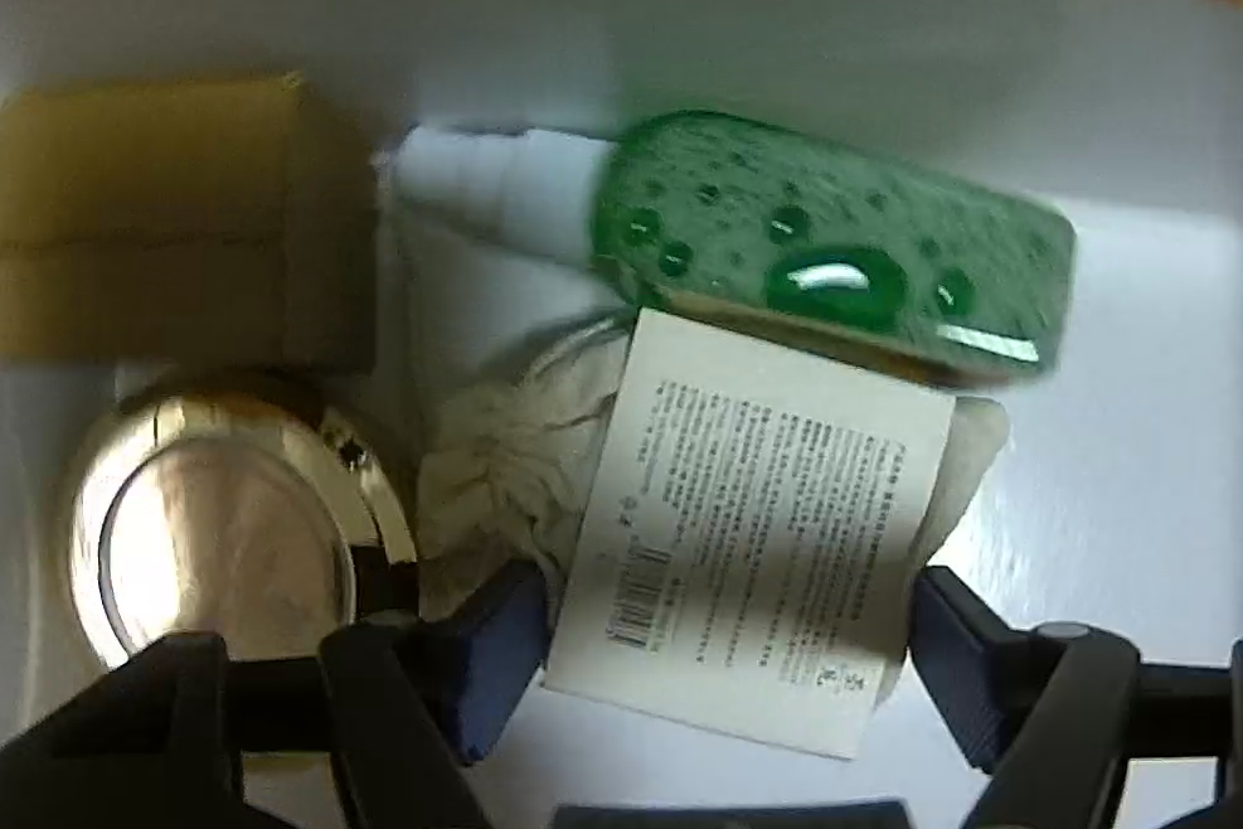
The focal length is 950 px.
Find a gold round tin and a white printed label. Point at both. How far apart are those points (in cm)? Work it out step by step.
Gold round tin: at (226, 518), depth: about 15.6 cm
White printed label: at (748, 531), depth: about 14.9 cm
Gap in the image plane: about 9.6 cm
Depth gap = 15.6 - 14.9 = 0.7 cm
Total distance = sqrt(gap in the image plane^2 + depth gap^2) = sqrt(9.6^2 + 0.7^2) = 9.6 cm
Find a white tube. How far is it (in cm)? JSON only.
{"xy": [509, 184], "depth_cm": 17.6}
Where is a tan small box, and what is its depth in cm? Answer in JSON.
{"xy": [144, 228], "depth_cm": 13.2}
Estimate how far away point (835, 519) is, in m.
0.148
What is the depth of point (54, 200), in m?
0.130
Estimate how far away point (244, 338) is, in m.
0.137
